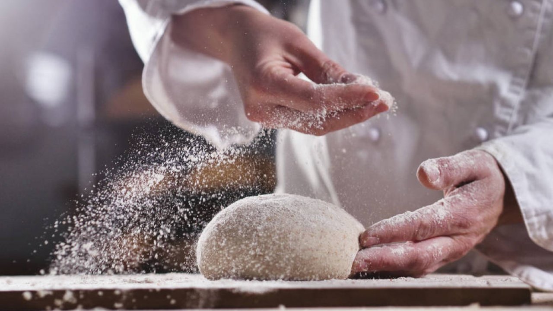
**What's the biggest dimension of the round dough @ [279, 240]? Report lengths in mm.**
I'd say 145 mm.

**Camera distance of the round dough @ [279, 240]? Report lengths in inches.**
Depth: 26.4 in.

